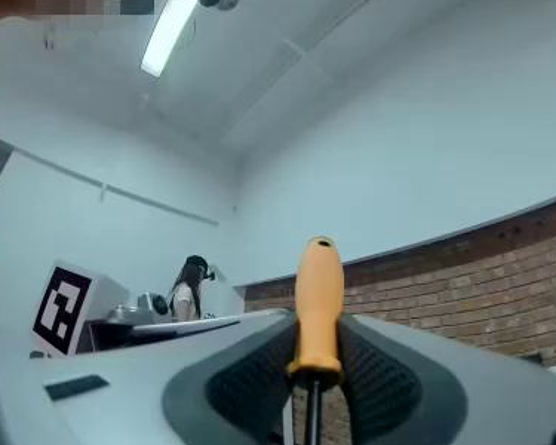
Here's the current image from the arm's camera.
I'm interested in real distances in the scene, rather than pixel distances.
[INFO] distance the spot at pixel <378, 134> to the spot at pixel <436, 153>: 0.48 m
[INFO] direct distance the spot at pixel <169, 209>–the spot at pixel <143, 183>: 0.40 m
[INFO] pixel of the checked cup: not in frame
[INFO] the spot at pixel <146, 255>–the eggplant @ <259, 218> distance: not in the image
